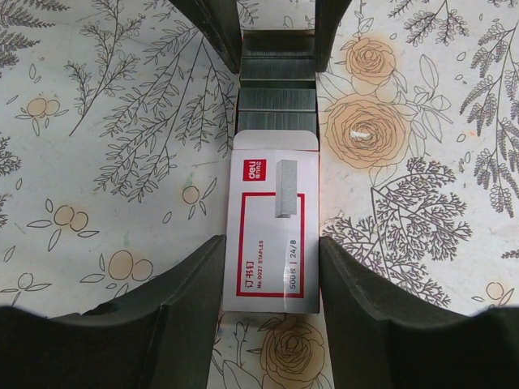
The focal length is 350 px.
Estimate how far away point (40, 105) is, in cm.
17.4
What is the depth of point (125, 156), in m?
0.166
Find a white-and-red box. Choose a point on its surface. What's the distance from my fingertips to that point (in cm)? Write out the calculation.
Where the fingertips would meet: at (273, 242), depth ≈ 14.9 cm
White-and-red box: at (272, 234), depth ≈ 14.2 cm
Ahead = object depth - fingertip depth = 14.2 - 14.9 = -0.7 cm
Right of the fingertips ≈ 0.0 cm
Down from the fingertips ≈ -0.4 cm
Total distance = √(ahead² + right² + down²) = √((-0.7)² + 0.0² + (-0.4)²) = 0.8 cm
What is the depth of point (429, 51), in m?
0.182
